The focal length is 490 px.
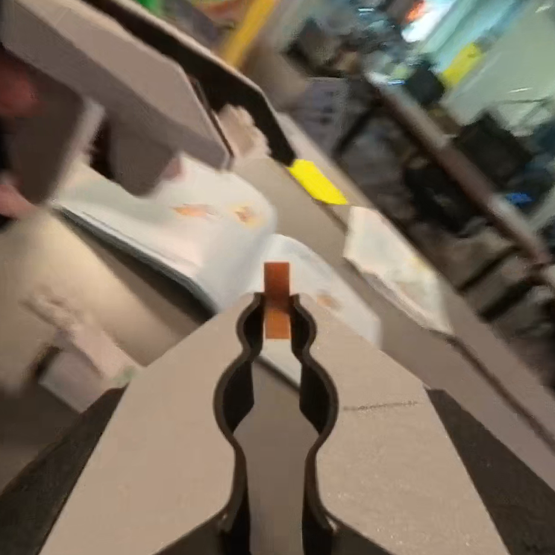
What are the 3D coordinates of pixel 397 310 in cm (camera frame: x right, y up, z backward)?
(13.1, -4.1, -52.4)

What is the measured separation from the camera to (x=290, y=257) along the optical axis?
1.386 feet

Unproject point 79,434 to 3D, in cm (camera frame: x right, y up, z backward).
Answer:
(-3.5, -2.8, -8.3)

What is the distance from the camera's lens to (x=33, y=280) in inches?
9.37

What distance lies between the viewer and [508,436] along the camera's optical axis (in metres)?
0.482

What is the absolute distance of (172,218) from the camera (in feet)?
1.093

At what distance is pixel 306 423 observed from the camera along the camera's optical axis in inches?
11.42

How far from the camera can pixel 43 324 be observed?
222mm

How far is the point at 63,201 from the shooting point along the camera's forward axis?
289 mm

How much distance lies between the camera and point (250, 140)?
157 millimetres

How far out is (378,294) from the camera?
0.519 metres
